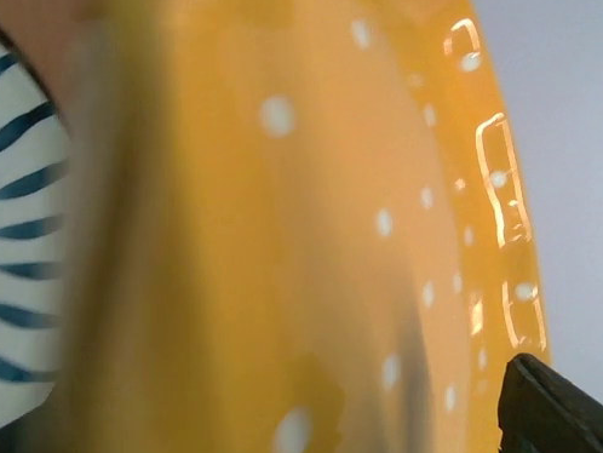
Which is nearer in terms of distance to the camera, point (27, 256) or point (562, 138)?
point (27, 256)

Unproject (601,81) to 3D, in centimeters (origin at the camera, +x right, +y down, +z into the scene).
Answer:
(32.9, -15.8, 48.9)

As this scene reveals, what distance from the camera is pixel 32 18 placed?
0.269 m

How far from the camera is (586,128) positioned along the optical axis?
49.9cm

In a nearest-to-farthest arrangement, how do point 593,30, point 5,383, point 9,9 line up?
point 5,383 → point 9,9 → point 593,30

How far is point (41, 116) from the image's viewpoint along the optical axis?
236 millimetres

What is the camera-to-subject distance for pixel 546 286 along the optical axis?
1.738 ft

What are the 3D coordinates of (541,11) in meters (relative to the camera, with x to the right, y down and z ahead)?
(0.270, -0.241, 0.501)

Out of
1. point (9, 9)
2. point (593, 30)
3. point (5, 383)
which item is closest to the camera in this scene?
point (5, 383)

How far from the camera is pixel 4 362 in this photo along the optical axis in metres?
0.215

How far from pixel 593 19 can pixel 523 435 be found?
0.557 m

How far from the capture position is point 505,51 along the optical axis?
0.518 m

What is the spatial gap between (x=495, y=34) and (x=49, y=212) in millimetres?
494

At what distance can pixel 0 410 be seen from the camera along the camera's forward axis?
20.9 cm

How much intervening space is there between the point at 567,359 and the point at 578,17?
15.20 inches

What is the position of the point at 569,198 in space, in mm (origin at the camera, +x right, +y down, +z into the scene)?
(302, -32, 512)

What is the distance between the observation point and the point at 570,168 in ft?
1.668

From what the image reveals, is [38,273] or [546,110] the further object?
[546,110]

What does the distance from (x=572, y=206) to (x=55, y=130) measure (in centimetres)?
50.7

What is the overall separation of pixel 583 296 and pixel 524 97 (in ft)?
0.772

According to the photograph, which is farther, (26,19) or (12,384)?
(26,19)

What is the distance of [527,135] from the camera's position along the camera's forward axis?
52.0 centimetres
